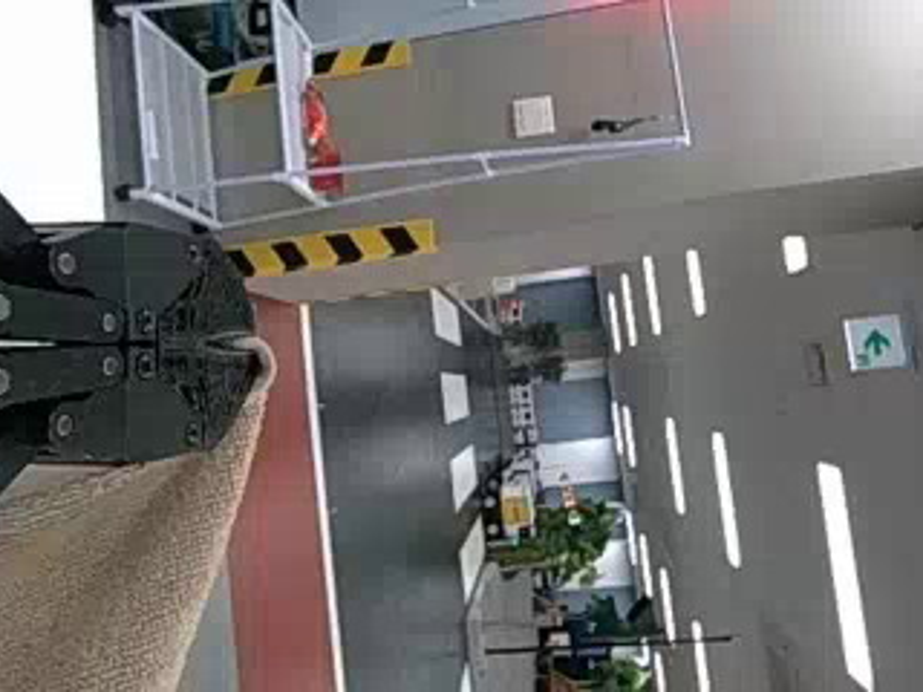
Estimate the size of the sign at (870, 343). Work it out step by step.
True size ≈ 22.4 cm
Edges: (849, 345), (904, 340)
Size in pixels = √((904 - 849)² + (345 - 340)²) = 55 px
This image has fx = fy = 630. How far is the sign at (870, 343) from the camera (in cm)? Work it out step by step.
Depth = focal length · true size / size in pixels = 630 · 22.4 / 55 = 256.6 cm
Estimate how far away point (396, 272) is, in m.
2.382
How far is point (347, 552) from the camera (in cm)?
323.1
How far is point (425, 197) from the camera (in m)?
2.010
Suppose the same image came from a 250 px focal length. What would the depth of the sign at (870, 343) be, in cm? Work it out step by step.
Depth = focal length · true size / size in pixels = 250 · 22.4 / 55 = 101.8 cm
